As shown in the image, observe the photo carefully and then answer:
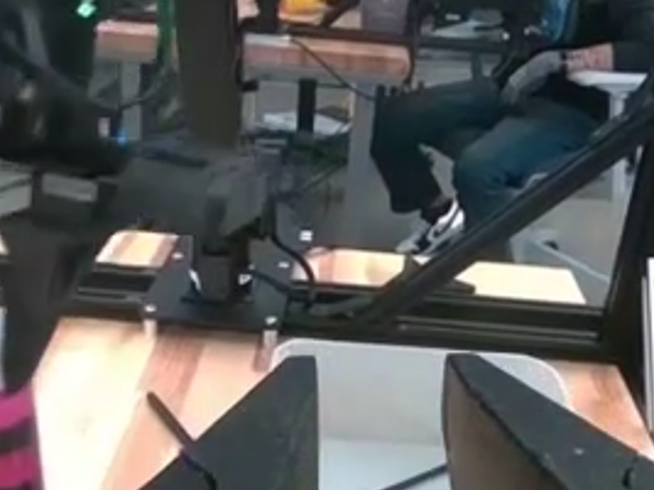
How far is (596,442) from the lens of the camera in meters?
0.078

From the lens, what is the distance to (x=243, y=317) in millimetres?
708

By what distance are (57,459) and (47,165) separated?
0.360 m

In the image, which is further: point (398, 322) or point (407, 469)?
point (398, 322)

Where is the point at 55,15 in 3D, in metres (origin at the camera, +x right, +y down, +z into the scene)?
(-0.085, -0.071, 0.246)

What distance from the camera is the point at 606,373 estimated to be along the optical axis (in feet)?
2.297

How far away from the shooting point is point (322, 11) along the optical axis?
2089 mm

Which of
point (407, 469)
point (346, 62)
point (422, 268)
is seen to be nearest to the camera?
point (407, 469)

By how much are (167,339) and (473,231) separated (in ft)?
0.931

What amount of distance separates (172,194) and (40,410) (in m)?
0.414

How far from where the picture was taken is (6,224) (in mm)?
255

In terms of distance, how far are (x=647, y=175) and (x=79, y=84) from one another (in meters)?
0.515

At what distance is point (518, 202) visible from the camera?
2.218ft

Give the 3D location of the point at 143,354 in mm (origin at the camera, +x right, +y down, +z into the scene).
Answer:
(-157, 93, 676)

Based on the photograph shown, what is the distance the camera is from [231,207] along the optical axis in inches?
10.29

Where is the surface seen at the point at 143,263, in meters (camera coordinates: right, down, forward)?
(-0.190, 0.019, 0.820)

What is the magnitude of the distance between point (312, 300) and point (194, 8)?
0.306 metres

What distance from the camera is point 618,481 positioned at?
6.9 cm

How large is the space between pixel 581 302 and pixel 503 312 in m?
0.105

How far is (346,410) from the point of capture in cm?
57.7

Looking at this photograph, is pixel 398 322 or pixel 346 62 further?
pixel 346 62

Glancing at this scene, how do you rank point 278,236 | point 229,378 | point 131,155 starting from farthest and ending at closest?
point 278,236
point 229,378
point 131,155

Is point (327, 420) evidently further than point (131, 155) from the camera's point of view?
Yes
